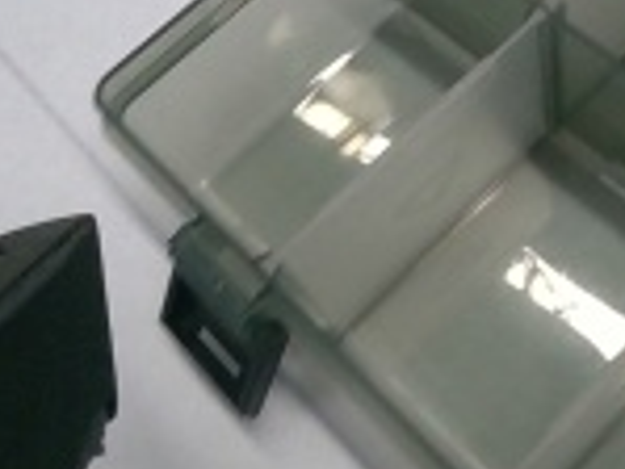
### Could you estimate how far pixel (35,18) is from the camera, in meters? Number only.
0.232

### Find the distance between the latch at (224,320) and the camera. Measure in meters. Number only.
0.161

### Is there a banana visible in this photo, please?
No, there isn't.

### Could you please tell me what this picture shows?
It shows a close-up of part of a translucent grey-green plastic box with compartments and a latch, resting on a pale surface, with a dark gripper finger at the left edge.

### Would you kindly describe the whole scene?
A see-through, smoky grey-green plastic box with internal dividers fills much of the view, and bright reflections shine on its smooth surfaces. A darker latch hangs from its near side, and the surface around it is pale. A dark, angular shape, likely a gripper finger, is visible at the lower left.

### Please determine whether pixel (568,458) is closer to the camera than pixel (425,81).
Yes

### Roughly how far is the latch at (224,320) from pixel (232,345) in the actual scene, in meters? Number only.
0.009

